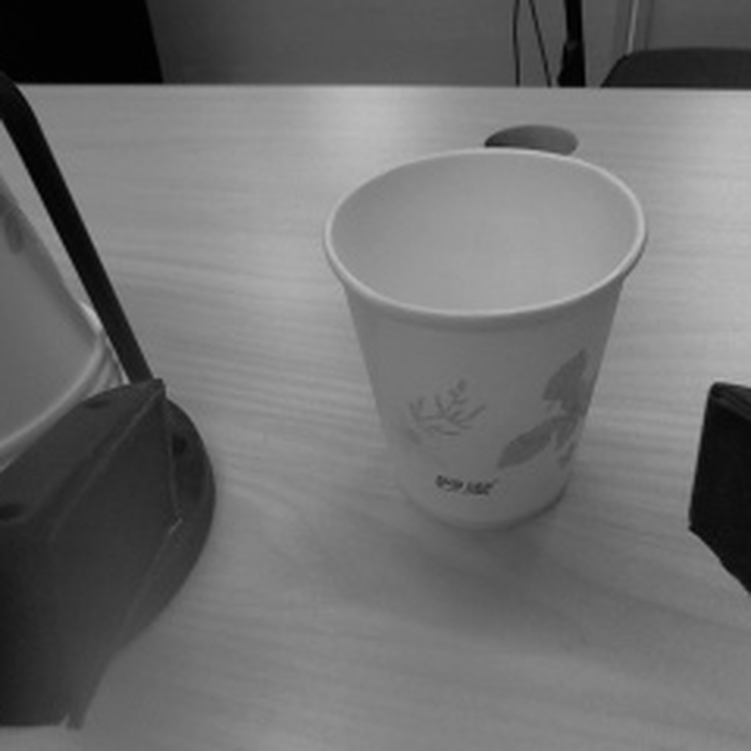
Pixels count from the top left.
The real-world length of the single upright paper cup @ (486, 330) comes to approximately 9.5 cm.
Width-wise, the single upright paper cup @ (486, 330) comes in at 6.0 cm.
